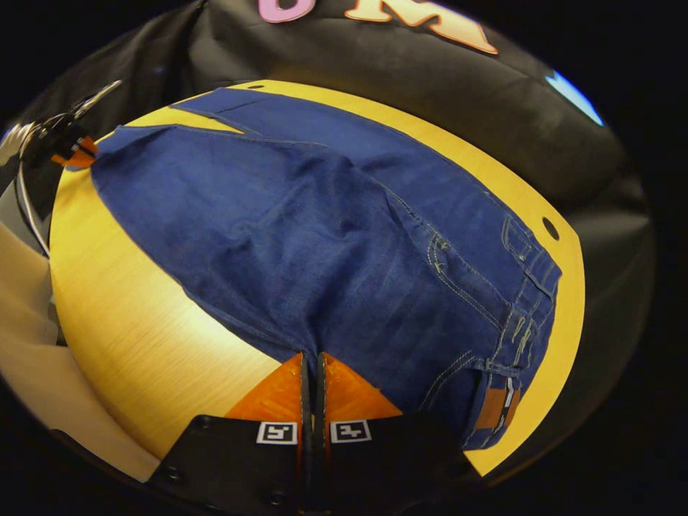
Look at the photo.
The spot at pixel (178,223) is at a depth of 17 cm.
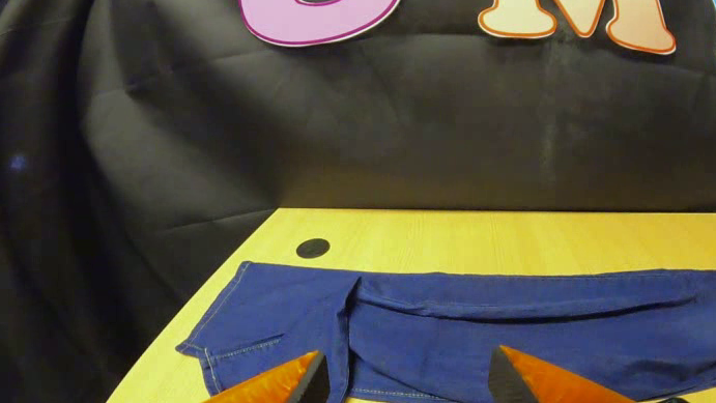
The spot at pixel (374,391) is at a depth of 25 cm.
